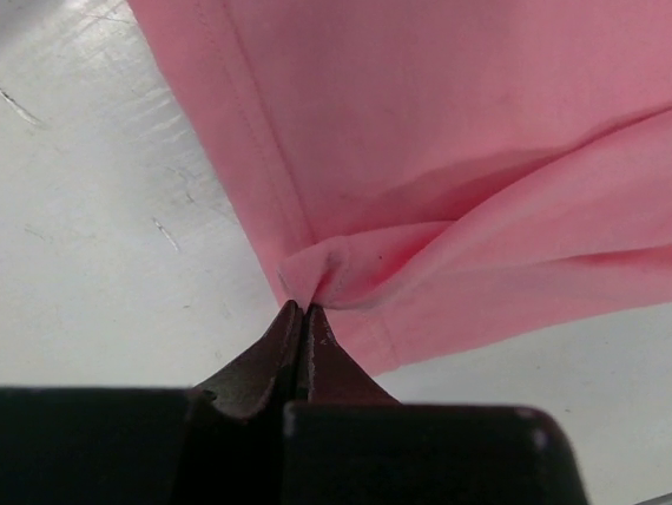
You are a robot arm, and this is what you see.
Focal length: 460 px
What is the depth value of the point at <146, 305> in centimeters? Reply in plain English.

17.8 cm or so.

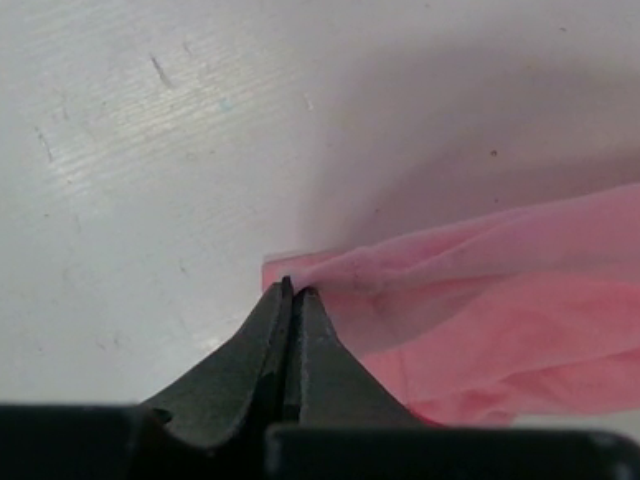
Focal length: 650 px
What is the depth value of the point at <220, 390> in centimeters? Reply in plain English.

8.6 cm or so.

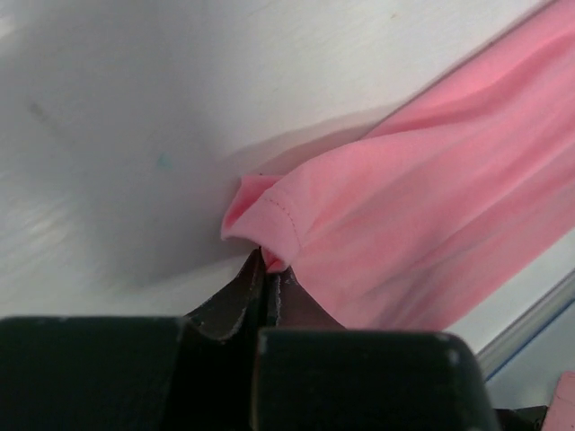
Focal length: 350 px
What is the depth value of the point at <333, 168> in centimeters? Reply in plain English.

14.7 cm or so.

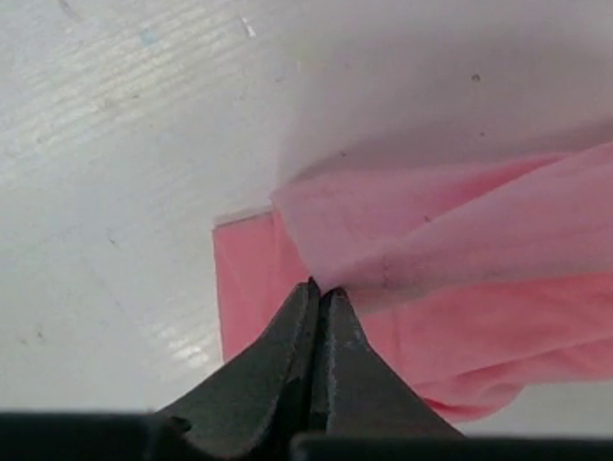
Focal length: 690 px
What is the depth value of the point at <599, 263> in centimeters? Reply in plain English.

26.9 cm or so.

